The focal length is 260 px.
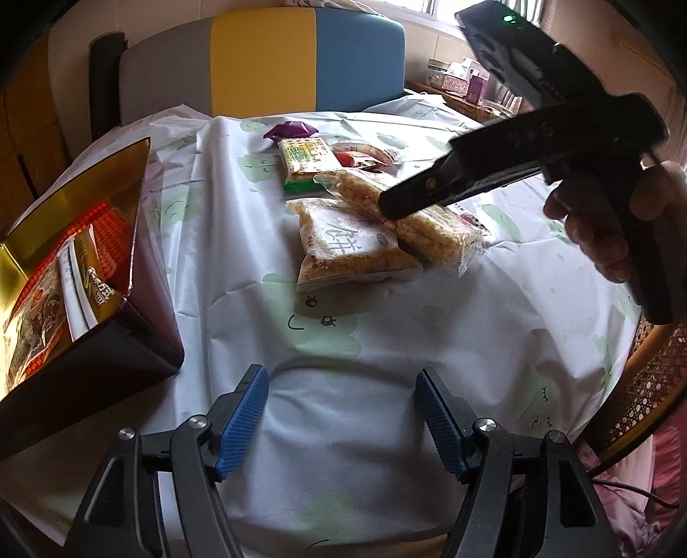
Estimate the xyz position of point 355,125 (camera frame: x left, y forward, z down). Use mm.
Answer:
(-24, 364, -284)

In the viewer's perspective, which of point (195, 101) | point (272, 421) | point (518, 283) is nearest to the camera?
point (272, 421)

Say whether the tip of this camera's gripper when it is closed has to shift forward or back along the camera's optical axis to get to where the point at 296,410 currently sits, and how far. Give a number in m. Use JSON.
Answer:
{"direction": "back", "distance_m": 0.020}

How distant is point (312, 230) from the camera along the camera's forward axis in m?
0.148

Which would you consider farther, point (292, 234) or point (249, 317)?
point (292, 234)

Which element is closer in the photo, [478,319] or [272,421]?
[272,421]

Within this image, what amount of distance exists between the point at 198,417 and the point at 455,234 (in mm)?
151

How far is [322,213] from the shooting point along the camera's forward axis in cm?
15.9

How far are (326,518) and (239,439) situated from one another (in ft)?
0.177

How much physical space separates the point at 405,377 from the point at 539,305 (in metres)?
0.136

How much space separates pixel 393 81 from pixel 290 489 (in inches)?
46.88

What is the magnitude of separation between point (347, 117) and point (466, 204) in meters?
0.284

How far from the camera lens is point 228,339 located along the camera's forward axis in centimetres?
12.9

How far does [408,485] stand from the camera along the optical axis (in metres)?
0.094

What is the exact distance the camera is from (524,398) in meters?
0.123

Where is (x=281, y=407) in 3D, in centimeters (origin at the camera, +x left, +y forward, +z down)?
(2.7, 11.1, 4.9)

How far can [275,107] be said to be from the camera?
741 mm

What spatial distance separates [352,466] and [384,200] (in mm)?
136

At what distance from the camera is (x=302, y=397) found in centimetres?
11.4

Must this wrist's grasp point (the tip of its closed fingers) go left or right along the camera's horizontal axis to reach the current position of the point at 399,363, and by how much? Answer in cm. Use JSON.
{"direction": "right", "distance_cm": 3.0}

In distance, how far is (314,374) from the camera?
0.121m

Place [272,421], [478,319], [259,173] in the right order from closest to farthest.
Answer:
[272,421]
[478,319]
[259,173]

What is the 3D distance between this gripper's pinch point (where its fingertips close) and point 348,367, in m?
0.007

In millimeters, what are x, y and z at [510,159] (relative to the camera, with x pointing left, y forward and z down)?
(-66, 76, -54)

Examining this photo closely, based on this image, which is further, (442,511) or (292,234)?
(292,234)

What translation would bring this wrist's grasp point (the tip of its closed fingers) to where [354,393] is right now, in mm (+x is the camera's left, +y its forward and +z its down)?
(-7, -13, 9)

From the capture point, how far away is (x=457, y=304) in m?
0.158
